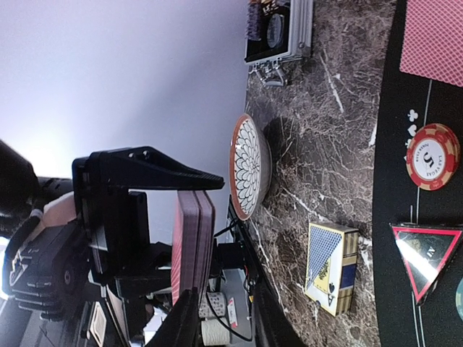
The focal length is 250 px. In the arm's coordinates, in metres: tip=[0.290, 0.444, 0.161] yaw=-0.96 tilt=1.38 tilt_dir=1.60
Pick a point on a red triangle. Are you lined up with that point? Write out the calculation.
Red triangle: pixel (420, 263)
Going straight down, the gripper lands at: (225, 299)
Offset right in the image ≈ -0.002 m
Offset up in the image ≈ -0.006 m, after correcting for the viewing angle (in raw pixels, the point is above the landing spot)
Image right, in the arm's axes = (cos(yaw), sin(yaw)) = (cos(-0.96), sin(-0.96)) = (0.574, -0.819)
Image up, in the arm's axes = (-sin(yaw), cos(yaw)) = (0.819, 0.574)
Move = offset right × image right + offset up × image up = -0.002 × (0.574, -0.819) + (-0.006) × (0.819, 0.574) = (-0.006, -0.002) m
New position = tip + move = (0.290, 0.444) + (-0.006, -0.002) = (0.284, 0.442) m
Length of the move = √((-0.006)² + (-0.002)²) = 0.006 m
Lined up (within 0.02 m)? 0.006 < 0.02, so yes
